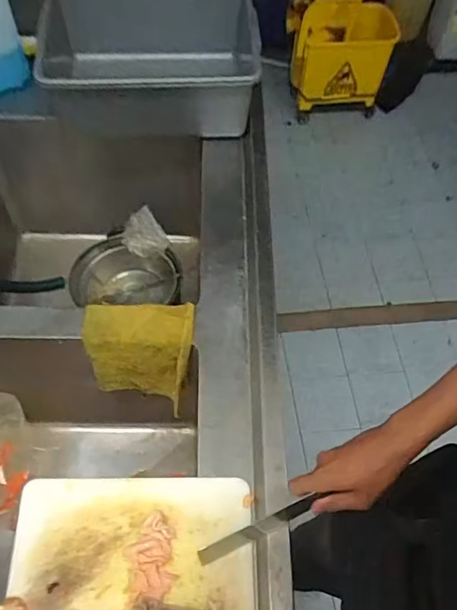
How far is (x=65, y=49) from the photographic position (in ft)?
3.85

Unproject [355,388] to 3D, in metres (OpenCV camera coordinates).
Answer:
(0.427, 0.297, 1.689)

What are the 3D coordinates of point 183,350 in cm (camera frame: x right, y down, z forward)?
(-7.0, 8.1, 80.0)

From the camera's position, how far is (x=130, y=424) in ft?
3.31

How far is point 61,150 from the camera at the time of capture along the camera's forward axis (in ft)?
4.38

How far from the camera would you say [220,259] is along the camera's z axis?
898mm

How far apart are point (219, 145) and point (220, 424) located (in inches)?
23.14

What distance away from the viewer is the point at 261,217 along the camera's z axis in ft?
3.15

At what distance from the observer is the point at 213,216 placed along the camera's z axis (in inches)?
36.32

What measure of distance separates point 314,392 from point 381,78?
1.37 meters

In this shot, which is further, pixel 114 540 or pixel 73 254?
pixel 73 254

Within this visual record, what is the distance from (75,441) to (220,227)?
49.5 centimetres

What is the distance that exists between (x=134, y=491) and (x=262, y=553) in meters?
0.18

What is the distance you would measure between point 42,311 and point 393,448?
57.4cm

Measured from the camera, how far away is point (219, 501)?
61.7 cm

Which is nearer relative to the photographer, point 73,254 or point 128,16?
point 128,16

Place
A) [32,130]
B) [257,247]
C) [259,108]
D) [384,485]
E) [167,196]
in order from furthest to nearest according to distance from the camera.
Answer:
[167,196]
[32,130]
[259,108]
[257,247]
[384,485]

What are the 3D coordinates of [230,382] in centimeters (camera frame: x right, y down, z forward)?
(0.3, 12.3, 74.8)

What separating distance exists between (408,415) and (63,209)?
1.19 meters

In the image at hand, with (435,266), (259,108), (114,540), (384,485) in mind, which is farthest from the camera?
(435,266)

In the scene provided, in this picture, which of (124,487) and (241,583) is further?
(124,487)

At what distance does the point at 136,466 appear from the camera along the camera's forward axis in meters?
0.98

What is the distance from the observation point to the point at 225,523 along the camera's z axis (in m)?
0.60
